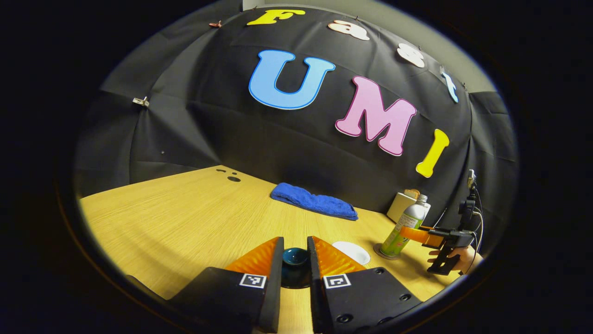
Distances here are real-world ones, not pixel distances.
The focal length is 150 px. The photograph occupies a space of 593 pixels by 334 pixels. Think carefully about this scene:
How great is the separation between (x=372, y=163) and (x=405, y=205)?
29.7cm

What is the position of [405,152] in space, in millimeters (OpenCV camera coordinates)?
(543, -93, 584)

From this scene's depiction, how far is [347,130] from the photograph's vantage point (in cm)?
57.3

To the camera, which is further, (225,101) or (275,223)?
(225,101)

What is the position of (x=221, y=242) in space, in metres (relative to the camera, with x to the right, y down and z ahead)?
(-0.121, 0.135, 0.189)

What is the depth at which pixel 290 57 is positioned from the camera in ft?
1.557

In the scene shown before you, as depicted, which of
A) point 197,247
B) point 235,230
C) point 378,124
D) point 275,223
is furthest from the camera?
point 378,124

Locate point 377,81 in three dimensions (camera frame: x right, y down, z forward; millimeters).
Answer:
(397, -484, 513)

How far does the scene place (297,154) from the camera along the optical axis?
0.618 meters

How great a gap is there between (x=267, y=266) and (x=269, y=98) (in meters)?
0.609

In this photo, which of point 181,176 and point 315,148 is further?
point 315,148

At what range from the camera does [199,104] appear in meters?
0.513

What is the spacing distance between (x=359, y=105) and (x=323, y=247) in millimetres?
637

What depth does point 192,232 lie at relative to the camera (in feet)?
0.575

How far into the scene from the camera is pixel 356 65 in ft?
1.635

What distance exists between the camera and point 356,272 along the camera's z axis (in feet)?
0.205

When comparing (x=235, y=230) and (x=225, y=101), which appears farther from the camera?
(x=225, y=101)

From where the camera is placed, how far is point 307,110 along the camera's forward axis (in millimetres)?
560

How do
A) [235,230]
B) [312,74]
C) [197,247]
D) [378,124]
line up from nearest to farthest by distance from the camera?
[197,247] < [235,230] < [312,74] < [378,124]

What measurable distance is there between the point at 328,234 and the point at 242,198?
0.883ft

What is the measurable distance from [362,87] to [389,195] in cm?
62.3

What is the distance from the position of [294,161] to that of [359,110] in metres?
0.387

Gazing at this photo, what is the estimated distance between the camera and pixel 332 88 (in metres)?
0.534
